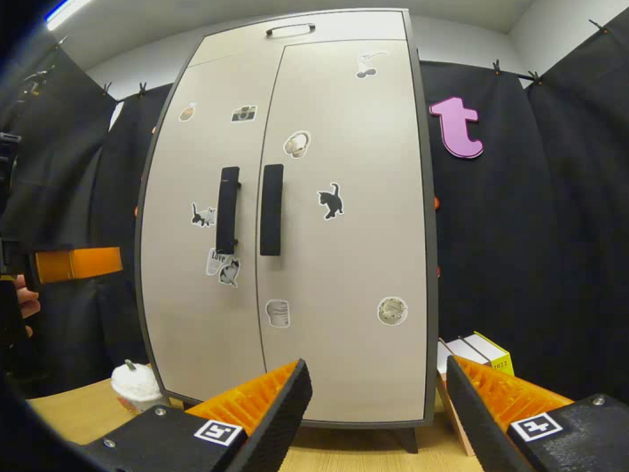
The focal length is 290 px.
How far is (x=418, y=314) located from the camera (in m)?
0.389

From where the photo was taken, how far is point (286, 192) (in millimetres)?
435

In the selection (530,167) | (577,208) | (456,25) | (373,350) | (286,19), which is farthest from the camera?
(456,25)

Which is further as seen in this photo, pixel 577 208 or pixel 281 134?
pixel 577 208

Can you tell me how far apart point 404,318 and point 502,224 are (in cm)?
66.0

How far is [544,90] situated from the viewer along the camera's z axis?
728 mm

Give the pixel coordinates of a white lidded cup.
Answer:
(135, 384)

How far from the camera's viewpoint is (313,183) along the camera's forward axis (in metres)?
0.430

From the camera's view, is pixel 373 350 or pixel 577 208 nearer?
pixel 373 350

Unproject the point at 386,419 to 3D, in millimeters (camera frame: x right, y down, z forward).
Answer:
(99, 352, 374)

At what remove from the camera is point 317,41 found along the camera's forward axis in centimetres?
48.2

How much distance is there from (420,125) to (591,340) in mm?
908

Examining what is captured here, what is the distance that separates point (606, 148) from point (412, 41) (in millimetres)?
719

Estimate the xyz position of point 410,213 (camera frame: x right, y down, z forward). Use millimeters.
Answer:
(142, -38, 404)

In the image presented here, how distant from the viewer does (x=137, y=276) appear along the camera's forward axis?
1.538 ft

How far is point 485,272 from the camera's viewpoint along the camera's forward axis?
79.7 centimetres

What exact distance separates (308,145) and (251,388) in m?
0.404

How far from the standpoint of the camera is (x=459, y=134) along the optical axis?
86.1 centimetres
